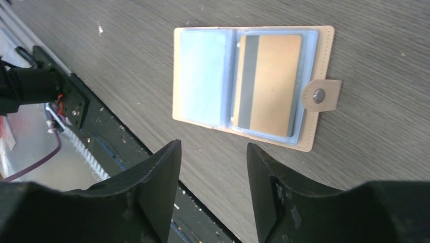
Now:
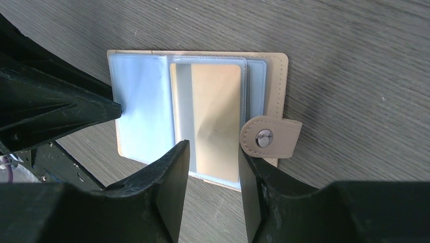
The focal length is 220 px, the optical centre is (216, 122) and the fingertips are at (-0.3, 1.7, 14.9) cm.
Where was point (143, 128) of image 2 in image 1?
[200, 89]
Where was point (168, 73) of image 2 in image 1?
[232, 44]
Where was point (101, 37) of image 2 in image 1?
[170, 12]
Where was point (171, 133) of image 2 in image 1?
[227, 94]
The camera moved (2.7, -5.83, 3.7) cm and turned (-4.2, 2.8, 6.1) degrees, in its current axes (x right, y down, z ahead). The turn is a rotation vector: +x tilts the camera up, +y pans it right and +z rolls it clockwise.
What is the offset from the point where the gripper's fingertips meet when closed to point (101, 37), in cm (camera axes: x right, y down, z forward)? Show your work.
In image 1: (170, 12)
Lens distortion: small
Without the rotation = (170, 12) rotated by (4.2, -2.8, -6.1) degrees = (144, -4)
Parallax in x = 144 - 101 = 43 px
Pixels from centre = 144 - 216 = -72 px
Depth = (focal length * move right - pixels from centre * move ahead) / parallax = (220 * 2.7 - (-72) * 3.7) / 43 = (594 - (-266.4)) / 43 = 860.4 / 43 = 20.0 cm
Right of the camera = (x - centre x) * depth / focal length = (101 - 216) * 20.0 / 220 = -10.5 cm
Down from the camera = (y - centre y) * depth / focal length = (37 - 122) * 20.0 / 220 = -7.7 cm
From the fingertips = (right, down, depth) - fingertips = (-10.5, -7.7, 20.0) - (-0.3, 1.7, 14.9) = (-10.2, -9.4, 5.1) cm
Would the fingertips close on that exact spot? no
